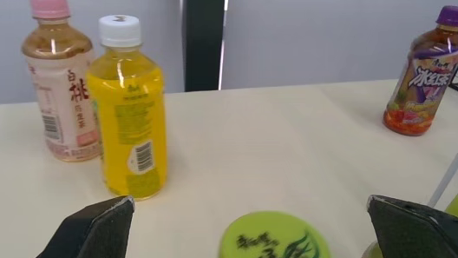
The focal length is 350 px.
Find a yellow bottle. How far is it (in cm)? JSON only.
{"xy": [128, 109], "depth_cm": 26.0}
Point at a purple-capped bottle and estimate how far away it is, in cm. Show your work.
Pixel: (421, 73)
Edges: (407, 58), (451, 80)
Apparent size = √((451 − 407)² + (80 − 58)²) = 49 px
Actual size ≈ 5.8 cm
Depth = focal length × actual size ÷ apparent size = 350 × 5.8 ÷ 49 = 41.4 cm
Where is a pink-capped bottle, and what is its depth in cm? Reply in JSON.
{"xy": [55, 91], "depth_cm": 30.5}
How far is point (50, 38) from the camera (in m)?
0.29
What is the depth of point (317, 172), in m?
0.38
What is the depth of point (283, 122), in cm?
45.9
